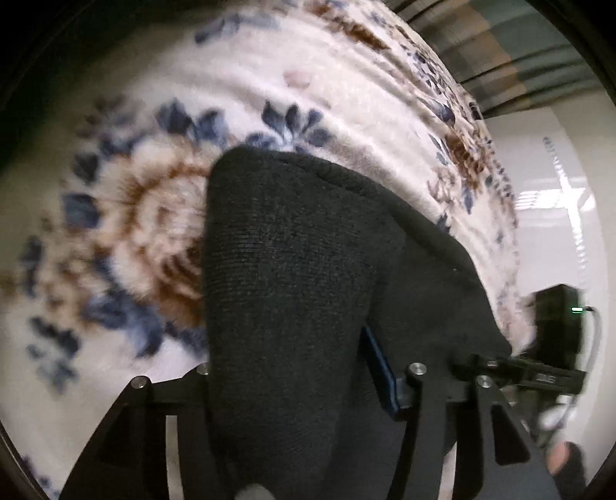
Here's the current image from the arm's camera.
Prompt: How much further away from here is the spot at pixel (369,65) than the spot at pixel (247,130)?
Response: approximately 7.9 centimeters

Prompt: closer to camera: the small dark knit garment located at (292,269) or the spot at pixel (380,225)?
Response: the small dark knit garment located at (292,269)

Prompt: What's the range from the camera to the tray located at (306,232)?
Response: can't see any tray

